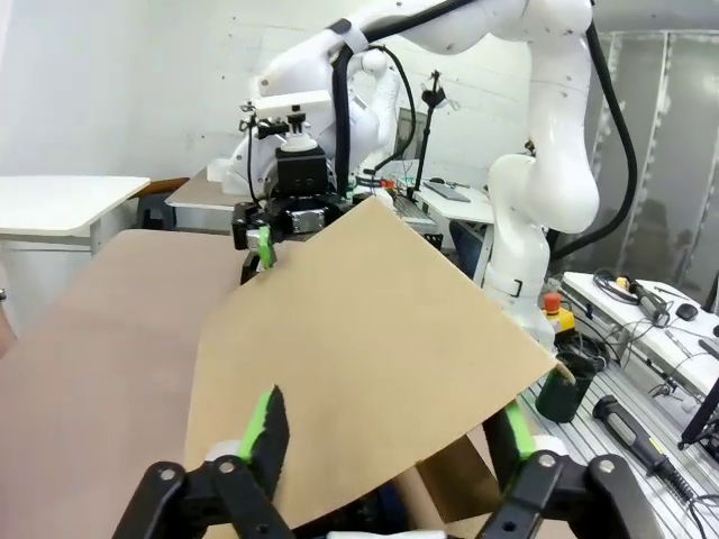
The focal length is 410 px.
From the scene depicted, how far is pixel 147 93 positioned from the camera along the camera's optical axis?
2.492 meters

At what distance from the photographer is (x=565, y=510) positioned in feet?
0.295

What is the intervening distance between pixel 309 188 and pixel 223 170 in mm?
1626

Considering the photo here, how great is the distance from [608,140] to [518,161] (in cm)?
278.7

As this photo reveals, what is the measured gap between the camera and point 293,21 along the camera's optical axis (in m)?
2.559

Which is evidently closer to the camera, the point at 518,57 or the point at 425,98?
the point at 425,98

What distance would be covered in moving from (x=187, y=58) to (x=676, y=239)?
3.655 metres

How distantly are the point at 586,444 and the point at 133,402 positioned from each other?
0.659m

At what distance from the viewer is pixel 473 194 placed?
7.849ft

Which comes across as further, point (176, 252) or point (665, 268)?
point (665, 268)

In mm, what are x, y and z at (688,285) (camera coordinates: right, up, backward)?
(2146, -67, -2053)

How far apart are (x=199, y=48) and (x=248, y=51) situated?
370 millimetres

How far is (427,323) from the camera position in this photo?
0.178 metres

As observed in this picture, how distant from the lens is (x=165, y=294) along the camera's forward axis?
0.525m

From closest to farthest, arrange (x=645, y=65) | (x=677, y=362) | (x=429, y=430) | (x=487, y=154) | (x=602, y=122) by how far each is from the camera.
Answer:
(x=429, y=430) < (x=677, y=362) < (x=645, y=65) < (x=602, y=122) < (x=487, y=154)

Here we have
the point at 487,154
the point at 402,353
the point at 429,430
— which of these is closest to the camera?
the point at 429,430

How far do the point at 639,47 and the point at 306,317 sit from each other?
3456 mm

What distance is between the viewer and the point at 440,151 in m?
3.233

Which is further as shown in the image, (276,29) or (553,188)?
(276,29)

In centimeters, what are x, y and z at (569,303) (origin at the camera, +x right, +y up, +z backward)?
(56.4, -7.6, -100.2)

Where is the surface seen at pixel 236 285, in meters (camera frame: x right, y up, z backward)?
(-0.183, -0.015, -0.585)

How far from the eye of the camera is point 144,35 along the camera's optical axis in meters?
2.279

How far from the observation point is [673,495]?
0.435 m
